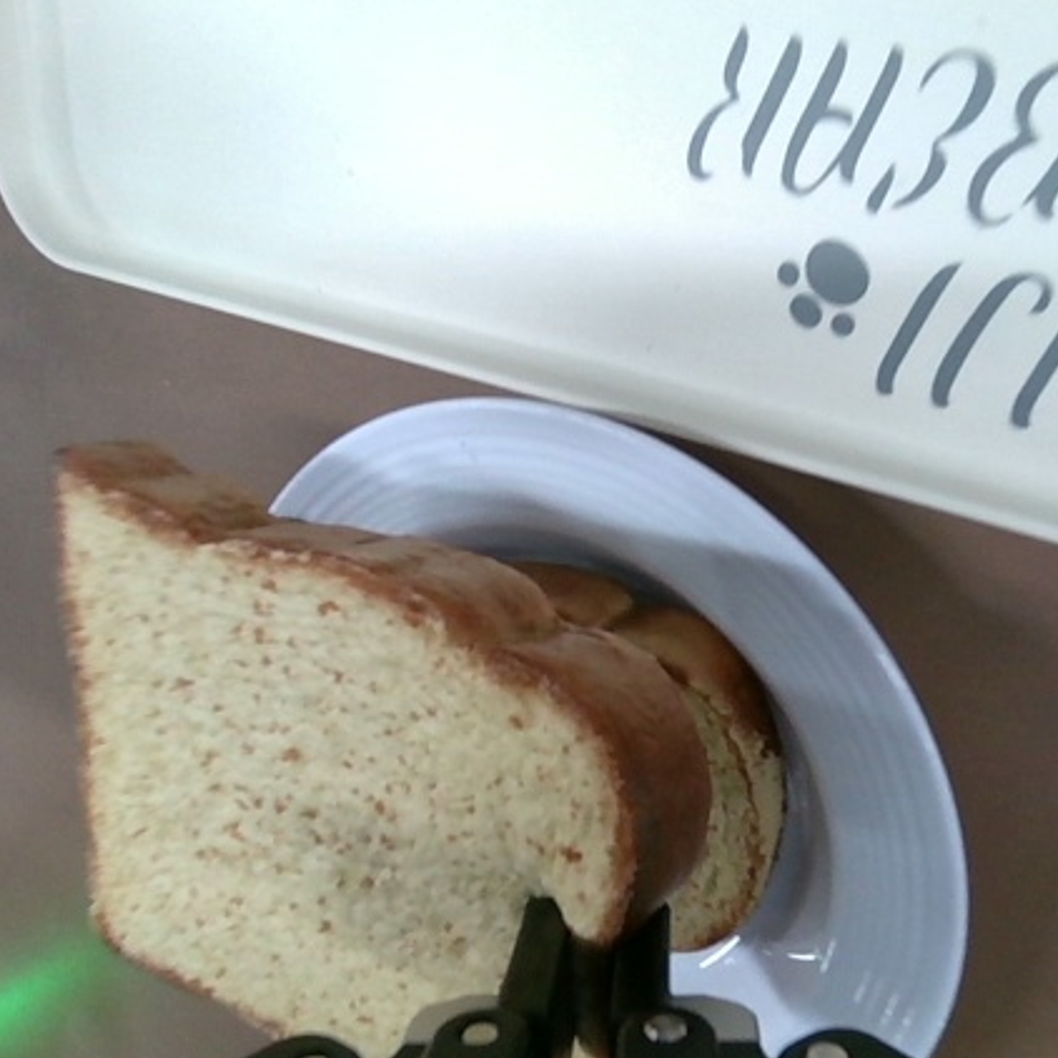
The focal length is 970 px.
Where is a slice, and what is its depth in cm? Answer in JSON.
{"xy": [329, 770], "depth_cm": 16.4}
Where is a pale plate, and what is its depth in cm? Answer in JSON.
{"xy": [886, 821], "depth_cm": 20.8}
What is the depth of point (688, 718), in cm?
15.1
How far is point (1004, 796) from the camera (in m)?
0.228
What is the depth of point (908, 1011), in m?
0.220
